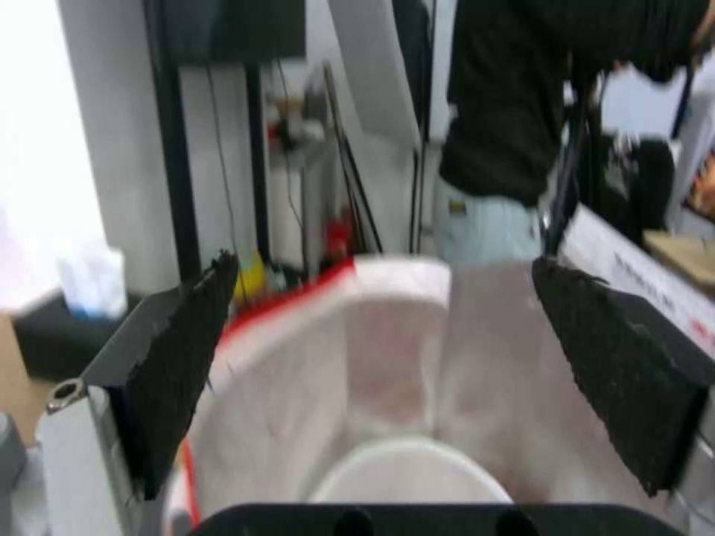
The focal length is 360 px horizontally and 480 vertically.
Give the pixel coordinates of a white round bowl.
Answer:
(410, 470)

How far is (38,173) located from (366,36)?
3.988 ft

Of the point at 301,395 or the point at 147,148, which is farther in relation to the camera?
the point at 147,148

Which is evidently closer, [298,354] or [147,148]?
[298,354]

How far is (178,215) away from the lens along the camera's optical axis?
0.84 meters

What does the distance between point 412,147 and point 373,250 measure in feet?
4.59

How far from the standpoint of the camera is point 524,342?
1.079 feet

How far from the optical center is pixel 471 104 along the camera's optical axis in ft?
3.29

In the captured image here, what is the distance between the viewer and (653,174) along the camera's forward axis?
81.00 inches

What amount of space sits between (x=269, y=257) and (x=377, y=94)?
75.0cm

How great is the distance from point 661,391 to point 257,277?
101.4cm

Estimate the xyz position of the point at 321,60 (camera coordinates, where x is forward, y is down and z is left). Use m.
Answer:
(2.594, -1.128, 0.258)

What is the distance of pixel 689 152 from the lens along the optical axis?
82.57 inches

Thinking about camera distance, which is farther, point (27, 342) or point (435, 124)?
point (435, 124)

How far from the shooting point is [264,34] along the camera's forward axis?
1022mm

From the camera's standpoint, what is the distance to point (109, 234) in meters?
0.75

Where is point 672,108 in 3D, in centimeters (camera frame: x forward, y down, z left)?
(217.6, -74.0, -192.9)

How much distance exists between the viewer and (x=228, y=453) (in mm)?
264
